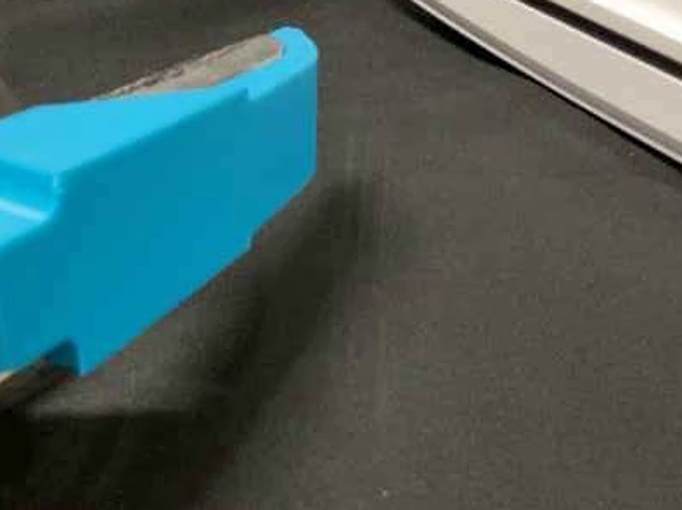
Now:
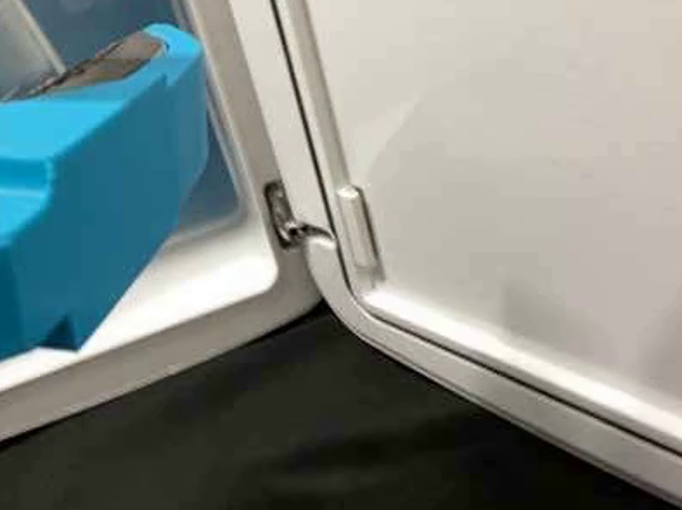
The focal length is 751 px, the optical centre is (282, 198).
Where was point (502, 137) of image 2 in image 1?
out of view
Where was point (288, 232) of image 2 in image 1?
out of view
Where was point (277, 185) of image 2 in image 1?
out of view
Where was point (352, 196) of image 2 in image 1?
out of view
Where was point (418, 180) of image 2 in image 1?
out of view
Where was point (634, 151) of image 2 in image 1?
out of view
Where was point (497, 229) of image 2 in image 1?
out of view
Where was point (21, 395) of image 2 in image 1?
out of view
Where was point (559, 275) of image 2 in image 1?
out of view
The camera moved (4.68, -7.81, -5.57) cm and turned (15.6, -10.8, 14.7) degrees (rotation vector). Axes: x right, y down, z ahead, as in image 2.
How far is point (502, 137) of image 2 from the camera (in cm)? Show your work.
Same point in image 1: out of view, so can't triangulate
Estimated depth: about 21.7 cm
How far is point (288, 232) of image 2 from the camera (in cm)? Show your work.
Same point in image 1: out of view, so can't triangulate
Estimated depth: about 32.2 cm
